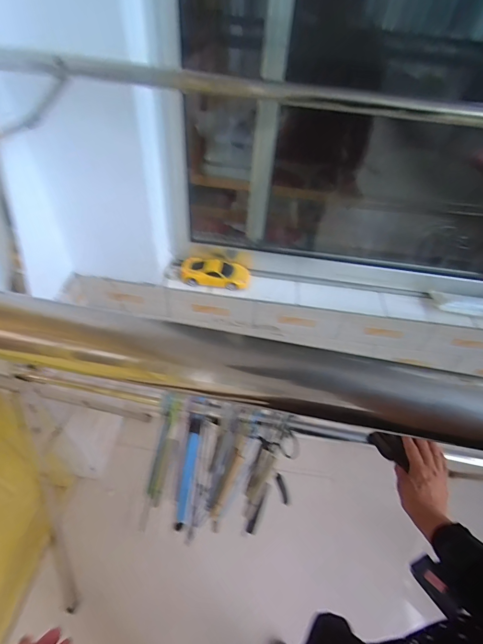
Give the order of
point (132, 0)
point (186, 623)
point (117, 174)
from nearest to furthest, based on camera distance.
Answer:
point (132, 0)
point (117, 174)
point (186, 623)

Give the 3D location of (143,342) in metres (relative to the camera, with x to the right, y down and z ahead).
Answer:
(-0.324, 0.069, 1.077)

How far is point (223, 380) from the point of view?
1.127 m

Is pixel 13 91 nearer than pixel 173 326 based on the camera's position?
Yes

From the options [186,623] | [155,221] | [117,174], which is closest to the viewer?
[117,174]

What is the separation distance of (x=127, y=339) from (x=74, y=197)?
45.9 centimetres

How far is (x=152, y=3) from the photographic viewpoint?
587mm

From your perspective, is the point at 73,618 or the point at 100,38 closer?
the point at 100,38

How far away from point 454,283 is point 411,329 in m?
0.192

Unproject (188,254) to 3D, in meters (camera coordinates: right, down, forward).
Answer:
(-0.163, -0.206, 0.990)

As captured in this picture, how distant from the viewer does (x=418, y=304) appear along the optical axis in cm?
100.1

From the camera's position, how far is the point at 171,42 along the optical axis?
2.065 ft

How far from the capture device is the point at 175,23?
612 millimetres

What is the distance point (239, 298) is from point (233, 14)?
2.051 feet

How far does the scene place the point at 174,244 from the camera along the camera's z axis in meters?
0.959

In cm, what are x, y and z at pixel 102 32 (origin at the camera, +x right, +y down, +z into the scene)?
(-26.0, -54.2, 60.8)

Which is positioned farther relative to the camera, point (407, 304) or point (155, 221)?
point (407, 304)

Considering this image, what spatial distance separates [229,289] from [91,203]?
0.410 metres

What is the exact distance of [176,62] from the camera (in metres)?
0.651

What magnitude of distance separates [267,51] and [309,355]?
776mm

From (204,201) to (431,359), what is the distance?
125.5 centimetres

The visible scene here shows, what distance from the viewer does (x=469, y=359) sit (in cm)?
102.8

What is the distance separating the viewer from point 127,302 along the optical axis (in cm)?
99.3
